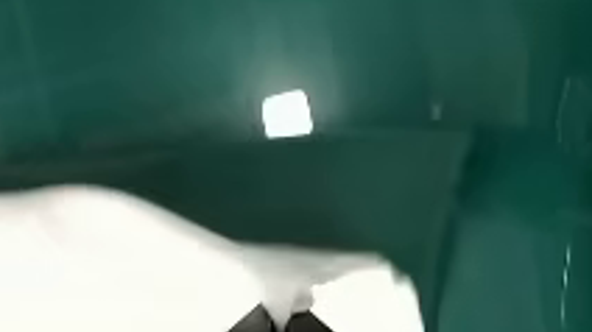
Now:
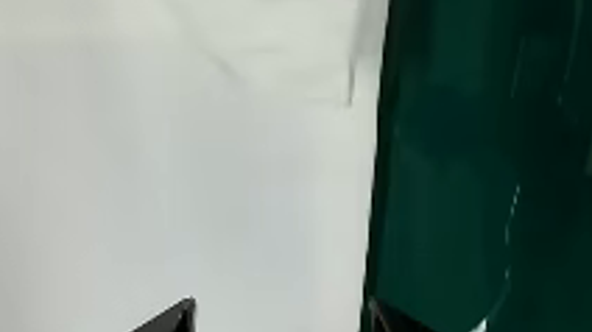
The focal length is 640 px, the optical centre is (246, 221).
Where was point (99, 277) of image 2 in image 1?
out of view
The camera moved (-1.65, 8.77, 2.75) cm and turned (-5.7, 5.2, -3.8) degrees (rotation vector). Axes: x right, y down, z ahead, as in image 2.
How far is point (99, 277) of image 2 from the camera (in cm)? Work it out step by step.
In image 1: out of view, so can't triangulate
Depth by eye ≈ 33.7 cm
